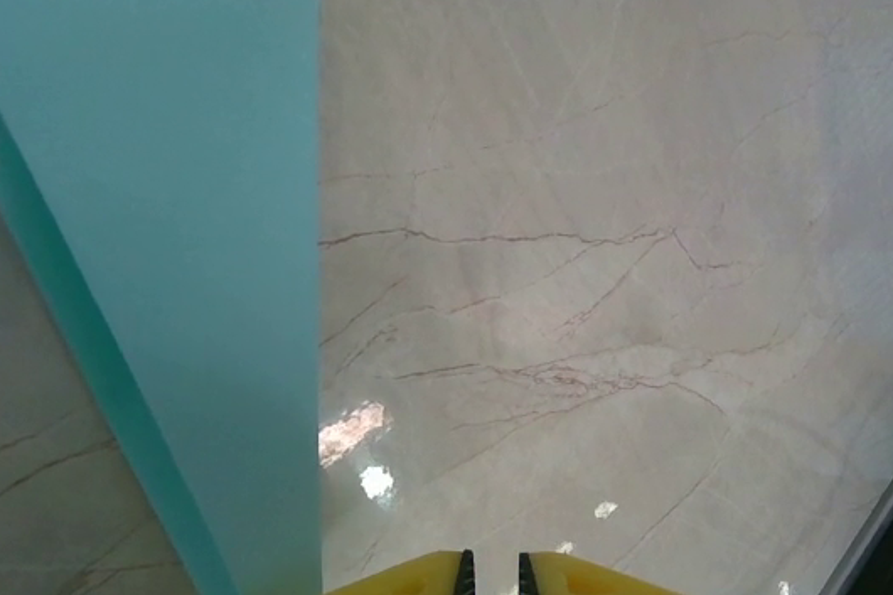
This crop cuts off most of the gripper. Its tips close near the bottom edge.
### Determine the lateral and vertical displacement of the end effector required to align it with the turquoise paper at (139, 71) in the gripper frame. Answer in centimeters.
It's 4.0 cm left and 6.7 cm up.

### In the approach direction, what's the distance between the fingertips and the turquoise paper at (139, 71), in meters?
Still 0.011 m.

